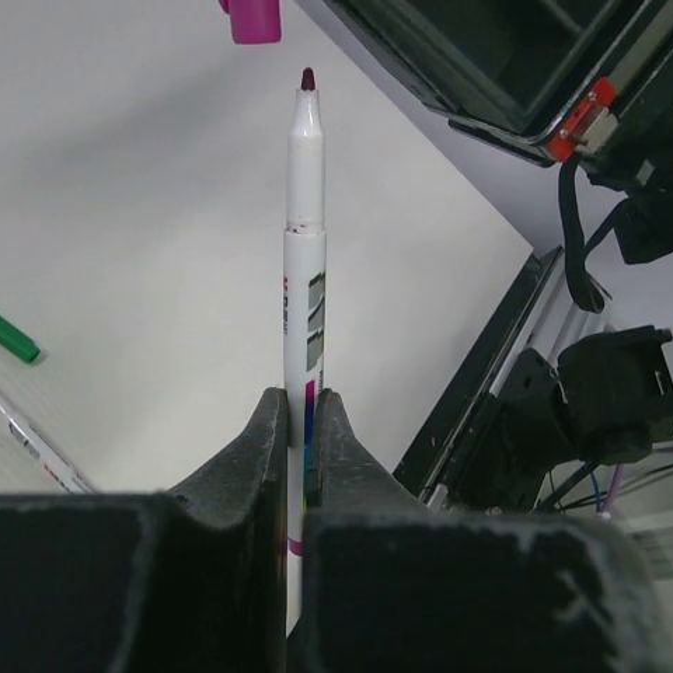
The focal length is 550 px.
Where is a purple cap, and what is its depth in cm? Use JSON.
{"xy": [255, 20], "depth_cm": 11.6}
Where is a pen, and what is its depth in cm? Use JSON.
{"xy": [306, 232], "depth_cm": 12.0}
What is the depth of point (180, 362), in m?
0.366
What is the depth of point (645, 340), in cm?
37.5
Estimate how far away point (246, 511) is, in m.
0.071
